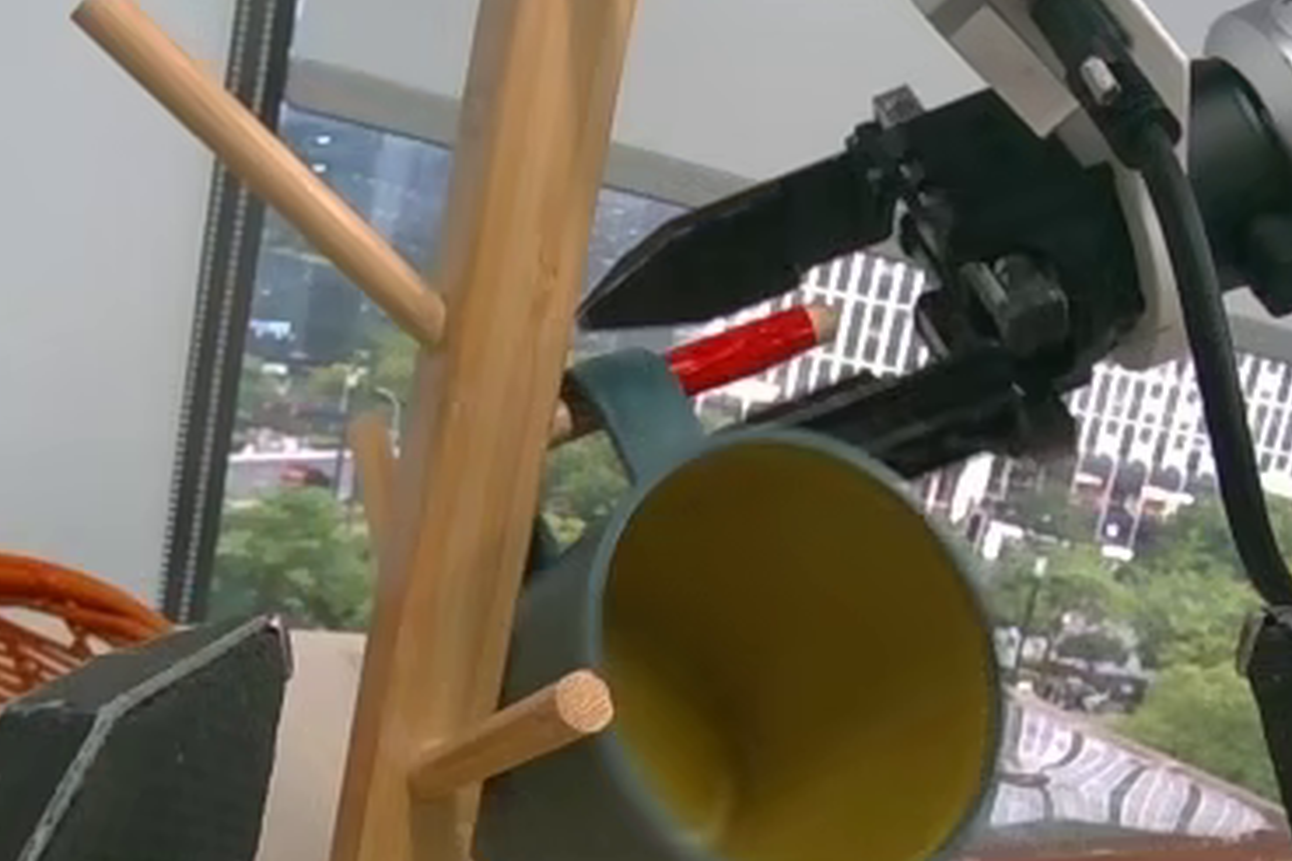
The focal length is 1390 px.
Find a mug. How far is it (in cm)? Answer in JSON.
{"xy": [733, 813], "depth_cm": 27.6}
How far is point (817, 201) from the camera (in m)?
0.31
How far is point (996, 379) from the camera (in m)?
0.28
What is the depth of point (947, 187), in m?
0.29
